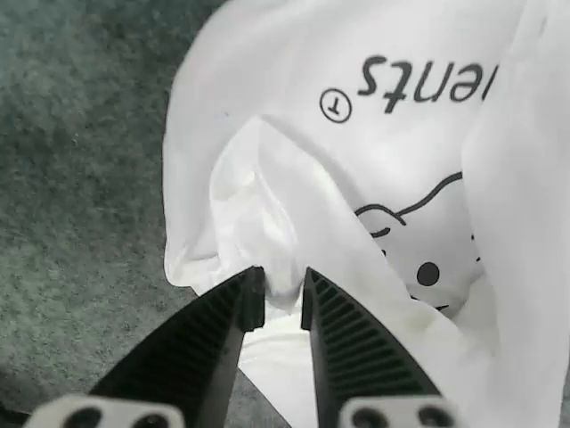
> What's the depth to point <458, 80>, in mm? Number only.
135
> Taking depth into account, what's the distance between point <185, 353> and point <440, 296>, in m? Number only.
0.126
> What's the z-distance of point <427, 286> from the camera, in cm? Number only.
17.8
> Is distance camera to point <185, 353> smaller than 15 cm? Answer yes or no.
yes
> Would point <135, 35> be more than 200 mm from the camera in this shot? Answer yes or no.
no
